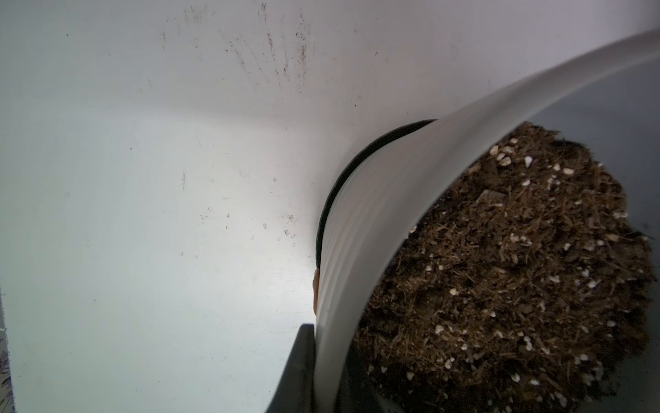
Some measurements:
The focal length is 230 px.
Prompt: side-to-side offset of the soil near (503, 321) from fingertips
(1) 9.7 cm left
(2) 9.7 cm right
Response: 2

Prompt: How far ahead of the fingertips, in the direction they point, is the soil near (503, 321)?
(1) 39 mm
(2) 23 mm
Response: 2

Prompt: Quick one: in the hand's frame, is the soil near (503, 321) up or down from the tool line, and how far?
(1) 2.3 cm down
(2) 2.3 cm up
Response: 1

